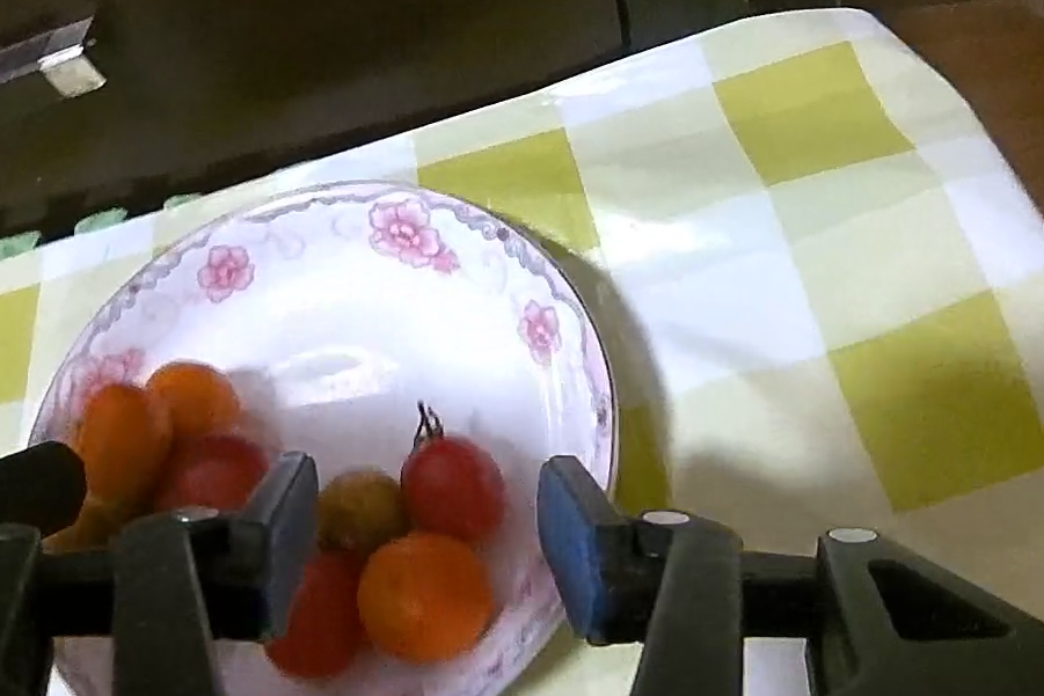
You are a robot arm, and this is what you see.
Edge to edge, how wide is the orange?
3.3 cm

Who is nearer to the camera, the orange or the flowered bowl?
the orange

Camera distance of the desk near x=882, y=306?
23.3 cm

